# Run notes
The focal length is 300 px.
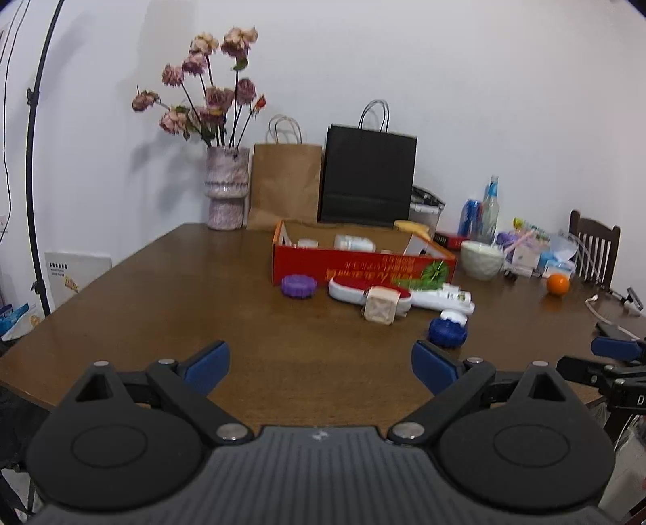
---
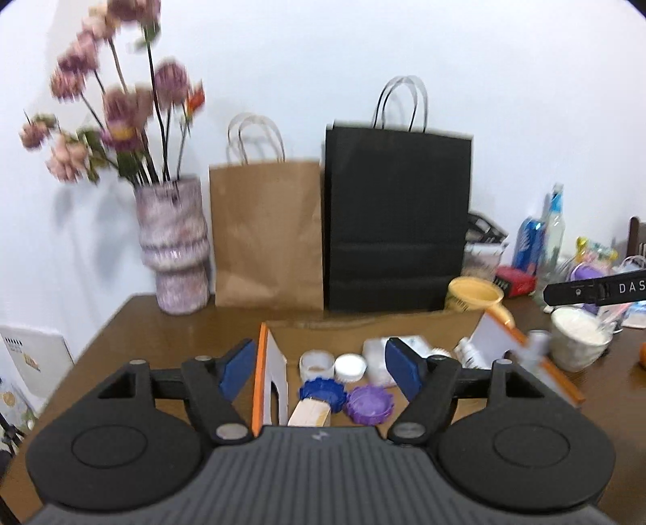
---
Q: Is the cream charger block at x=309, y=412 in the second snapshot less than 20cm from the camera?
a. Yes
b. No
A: b.
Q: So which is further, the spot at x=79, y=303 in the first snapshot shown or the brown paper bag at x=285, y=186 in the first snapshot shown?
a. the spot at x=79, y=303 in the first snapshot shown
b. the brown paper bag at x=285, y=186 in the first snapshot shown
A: b.
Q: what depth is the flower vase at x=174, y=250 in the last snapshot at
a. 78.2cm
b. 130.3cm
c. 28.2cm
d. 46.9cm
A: d.
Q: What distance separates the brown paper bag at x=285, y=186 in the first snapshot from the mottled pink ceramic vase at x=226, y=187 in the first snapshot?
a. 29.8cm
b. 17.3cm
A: b.
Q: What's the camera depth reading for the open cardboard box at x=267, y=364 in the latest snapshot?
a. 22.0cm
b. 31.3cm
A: b.
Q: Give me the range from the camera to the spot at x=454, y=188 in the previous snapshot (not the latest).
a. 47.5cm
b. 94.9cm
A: b.
